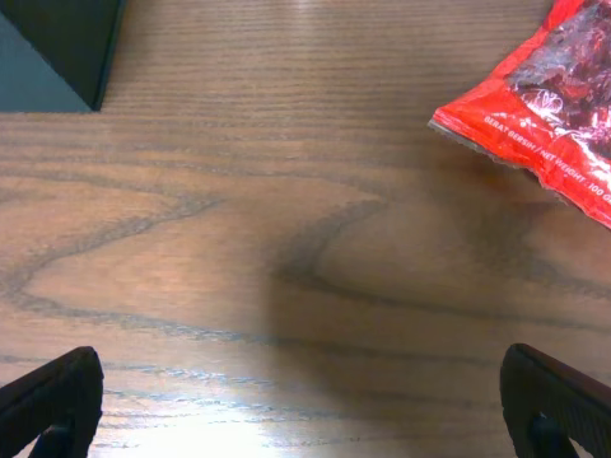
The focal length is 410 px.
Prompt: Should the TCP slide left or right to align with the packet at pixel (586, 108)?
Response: right

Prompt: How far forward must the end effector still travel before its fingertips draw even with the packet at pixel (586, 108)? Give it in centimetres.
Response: 10.9 centimetres

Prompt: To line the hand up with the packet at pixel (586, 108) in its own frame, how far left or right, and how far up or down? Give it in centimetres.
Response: right by 12.3 centimetres and up by 4.5 centimetres

